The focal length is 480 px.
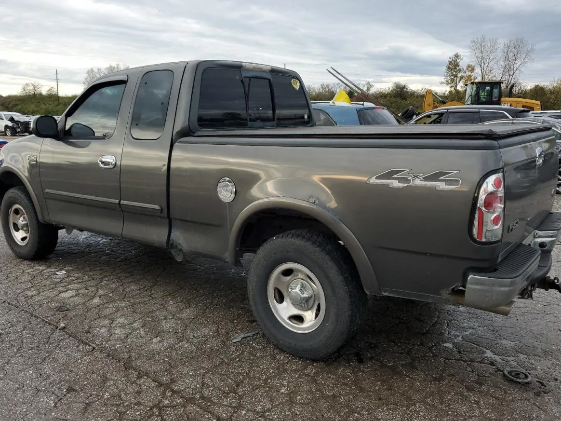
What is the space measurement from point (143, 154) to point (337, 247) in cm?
179

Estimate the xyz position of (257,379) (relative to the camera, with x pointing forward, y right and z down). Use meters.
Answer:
(2.97, -0.14, 1.03)

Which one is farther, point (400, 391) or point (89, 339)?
point (89, 339)

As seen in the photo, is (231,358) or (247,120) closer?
(231,358)

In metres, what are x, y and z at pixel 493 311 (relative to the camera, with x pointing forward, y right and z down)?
(2.50, 1.11, 0.53)

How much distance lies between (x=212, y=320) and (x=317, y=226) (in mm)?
1229

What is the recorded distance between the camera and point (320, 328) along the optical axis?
9.91 feet

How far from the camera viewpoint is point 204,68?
151 inches

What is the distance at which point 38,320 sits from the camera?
3804 mm

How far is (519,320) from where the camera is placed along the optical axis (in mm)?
3789

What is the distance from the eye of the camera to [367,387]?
9.40 ft

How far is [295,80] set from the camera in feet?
16.1

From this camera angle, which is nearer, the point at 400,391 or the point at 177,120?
the point at 400,391

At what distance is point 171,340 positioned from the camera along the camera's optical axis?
3.48 m

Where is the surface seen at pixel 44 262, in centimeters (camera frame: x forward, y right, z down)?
(534, -258, 56)

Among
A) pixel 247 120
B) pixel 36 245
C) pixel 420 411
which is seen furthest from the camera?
pixel 36 245

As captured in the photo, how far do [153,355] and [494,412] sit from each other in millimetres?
2115

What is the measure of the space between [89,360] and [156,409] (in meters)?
0.78

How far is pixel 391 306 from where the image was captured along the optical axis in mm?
4077

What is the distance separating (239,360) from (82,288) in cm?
209

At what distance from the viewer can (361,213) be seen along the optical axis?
2725 millimetres

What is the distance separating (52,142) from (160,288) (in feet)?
5.72

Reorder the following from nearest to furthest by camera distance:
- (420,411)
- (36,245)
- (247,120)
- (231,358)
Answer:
(420,411)
(231,358)
(247,120)
(36,245)
